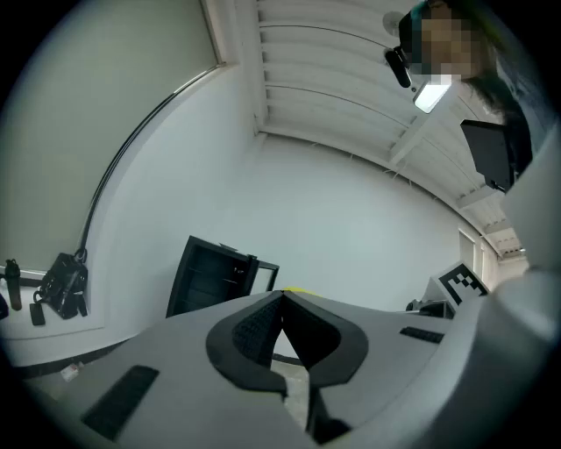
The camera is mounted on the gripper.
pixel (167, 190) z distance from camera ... 2.4 ft
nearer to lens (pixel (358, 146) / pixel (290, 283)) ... Pixel (290, 283)
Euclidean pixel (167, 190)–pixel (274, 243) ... 3.5 ft
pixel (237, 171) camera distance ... 5.2 ft
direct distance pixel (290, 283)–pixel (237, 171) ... 4.8 ft
